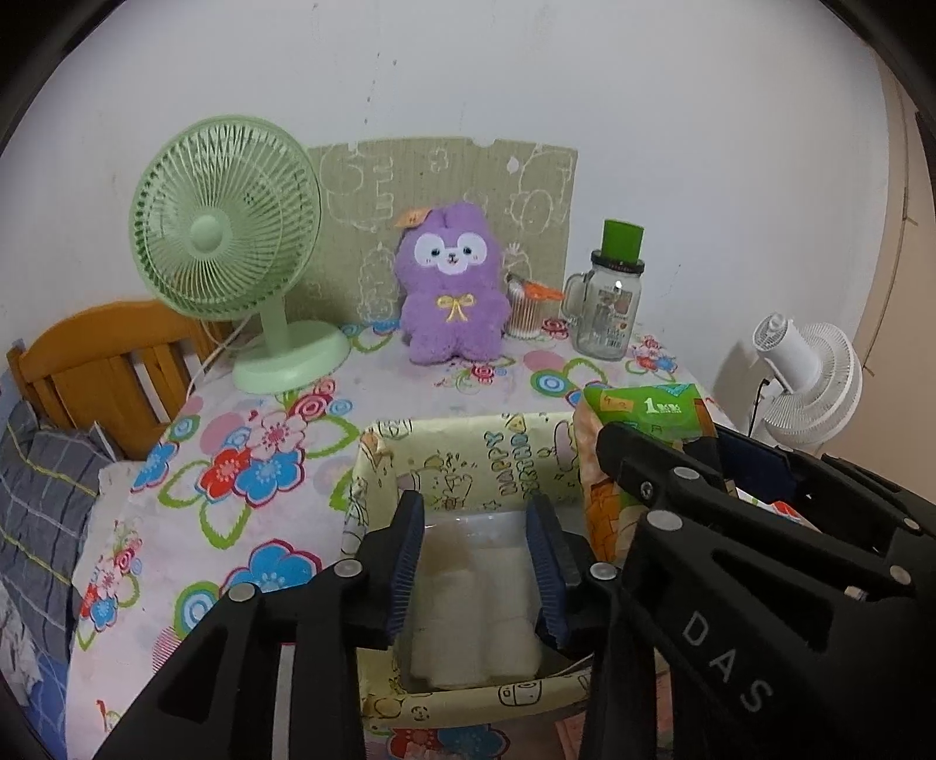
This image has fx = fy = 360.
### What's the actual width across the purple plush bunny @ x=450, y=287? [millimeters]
135 mm

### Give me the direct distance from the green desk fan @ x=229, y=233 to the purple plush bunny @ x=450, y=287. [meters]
0.258 m

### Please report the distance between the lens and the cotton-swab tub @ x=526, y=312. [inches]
19.0 in

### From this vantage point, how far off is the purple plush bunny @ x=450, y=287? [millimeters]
411 mm

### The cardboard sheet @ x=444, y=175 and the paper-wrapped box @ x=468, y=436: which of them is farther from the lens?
The cardboard sheet

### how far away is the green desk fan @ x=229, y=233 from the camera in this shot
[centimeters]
23.8 cm

